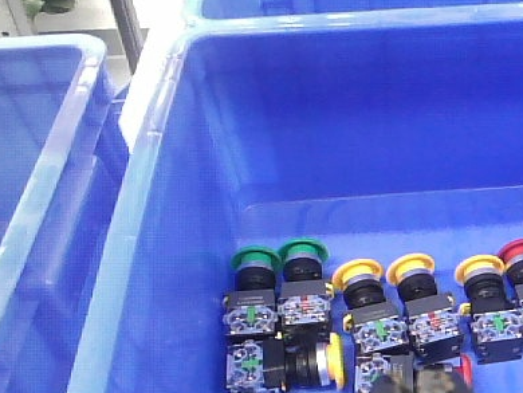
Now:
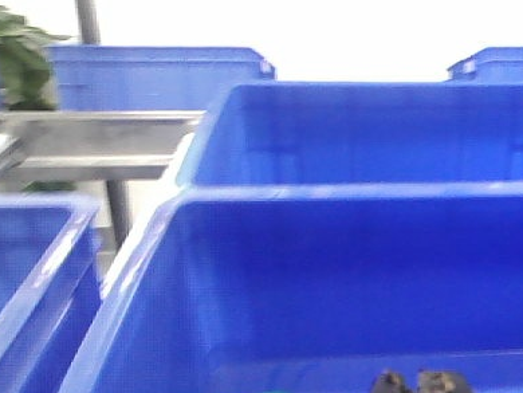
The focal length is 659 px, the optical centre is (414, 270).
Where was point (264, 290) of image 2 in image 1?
[286, 129]
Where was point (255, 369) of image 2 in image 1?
[284, 206]
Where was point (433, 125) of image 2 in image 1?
out of view
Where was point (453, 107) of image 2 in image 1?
out of view
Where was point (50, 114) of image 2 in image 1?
out of view
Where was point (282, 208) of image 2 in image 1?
[298, 43]
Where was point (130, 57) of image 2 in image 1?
out of view
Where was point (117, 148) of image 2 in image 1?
out of view
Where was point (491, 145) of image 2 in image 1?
out of view
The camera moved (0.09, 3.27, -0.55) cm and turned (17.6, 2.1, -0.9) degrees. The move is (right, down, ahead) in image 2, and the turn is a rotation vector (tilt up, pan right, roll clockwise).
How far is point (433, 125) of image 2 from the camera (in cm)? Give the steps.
Match in image 1: out of view, so can't triangulate
Estimated depth ≈ 78.4 cm
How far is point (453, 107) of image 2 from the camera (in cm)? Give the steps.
Match in image 1: out of view, so can't triangulate
Estimated depth ≈ 77.6 cm
